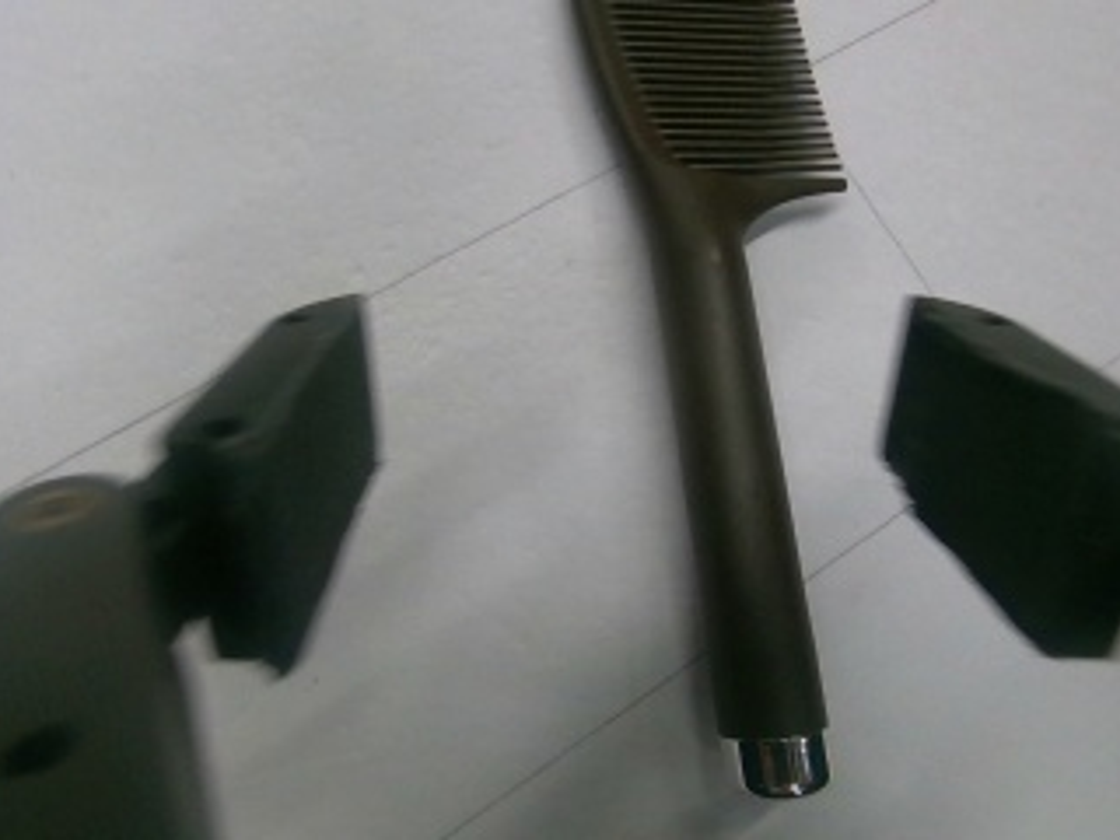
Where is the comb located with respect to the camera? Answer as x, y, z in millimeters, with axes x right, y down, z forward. (26, -78, 164)
